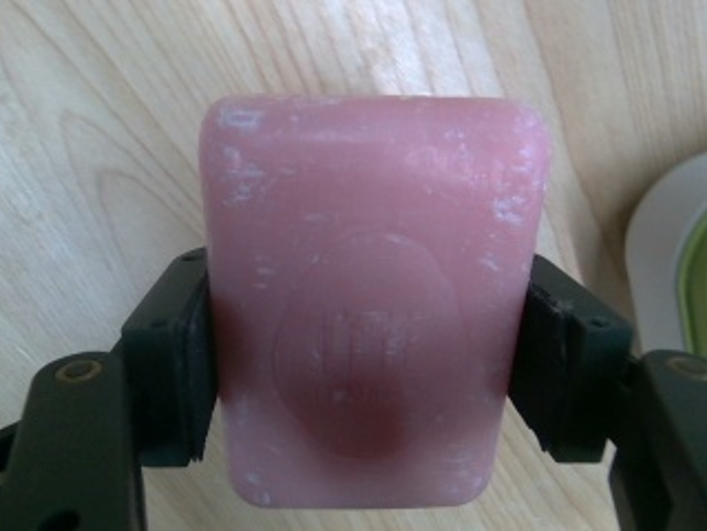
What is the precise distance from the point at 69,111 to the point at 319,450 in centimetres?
9.4

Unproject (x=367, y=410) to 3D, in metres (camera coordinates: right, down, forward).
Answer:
(0.002, 0.024, 0.081)

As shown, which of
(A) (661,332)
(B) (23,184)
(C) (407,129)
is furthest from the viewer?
(A) (661,332)

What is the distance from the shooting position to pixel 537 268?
9.1 centimetres

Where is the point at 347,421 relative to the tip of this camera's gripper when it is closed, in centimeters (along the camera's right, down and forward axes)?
(-0.4, 1.8, -3.1)

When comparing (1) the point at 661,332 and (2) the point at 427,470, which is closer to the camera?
(2) the point at 427,470

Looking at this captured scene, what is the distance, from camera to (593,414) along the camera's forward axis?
0.075 metres

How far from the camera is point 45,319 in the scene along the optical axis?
0.123 meters

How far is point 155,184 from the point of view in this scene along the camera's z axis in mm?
116

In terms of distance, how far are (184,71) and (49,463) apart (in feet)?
0.293

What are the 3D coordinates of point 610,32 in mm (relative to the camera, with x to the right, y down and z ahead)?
(63, -57, 121)

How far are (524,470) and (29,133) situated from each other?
0.590 feet

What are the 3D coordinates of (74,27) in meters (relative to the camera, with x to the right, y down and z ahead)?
(-0.062, -0.053, 0.103)

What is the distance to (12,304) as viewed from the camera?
0.396ft

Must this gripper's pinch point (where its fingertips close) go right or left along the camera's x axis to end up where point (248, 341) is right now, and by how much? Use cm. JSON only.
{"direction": "left", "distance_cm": 2.0}

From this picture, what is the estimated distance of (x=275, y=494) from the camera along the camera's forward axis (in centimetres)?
8.8

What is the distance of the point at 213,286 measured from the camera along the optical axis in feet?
0.249

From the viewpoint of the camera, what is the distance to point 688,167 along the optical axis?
13.0 cm

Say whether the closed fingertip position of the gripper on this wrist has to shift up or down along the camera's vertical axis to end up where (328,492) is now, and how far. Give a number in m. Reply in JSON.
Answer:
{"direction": "down", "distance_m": 0.033}

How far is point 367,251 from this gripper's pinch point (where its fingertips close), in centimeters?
4.3

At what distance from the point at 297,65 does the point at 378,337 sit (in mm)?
71

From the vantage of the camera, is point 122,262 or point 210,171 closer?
point 210,171

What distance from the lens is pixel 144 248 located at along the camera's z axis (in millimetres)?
121

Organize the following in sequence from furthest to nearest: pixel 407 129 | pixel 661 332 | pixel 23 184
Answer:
pixel 661 332, pixel 23 184, pixel 407 129

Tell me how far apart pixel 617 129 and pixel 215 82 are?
0.341ft

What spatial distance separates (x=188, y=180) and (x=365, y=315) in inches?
2.64
